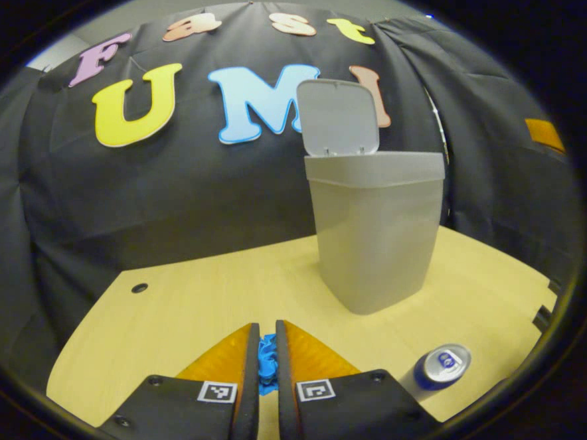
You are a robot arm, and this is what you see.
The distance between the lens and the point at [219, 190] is 62.6 cm.
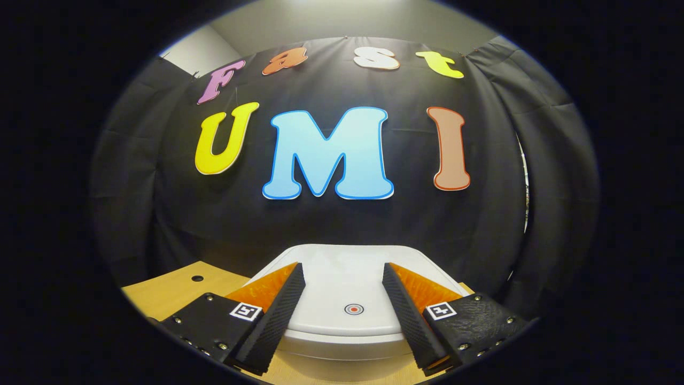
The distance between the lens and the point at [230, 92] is 47.5 cm.
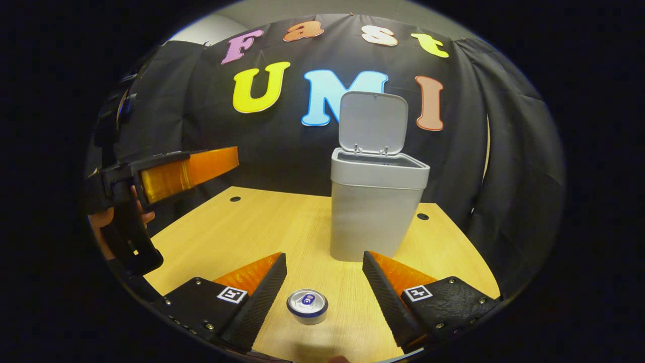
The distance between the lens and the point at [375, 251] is 36.4 cm.
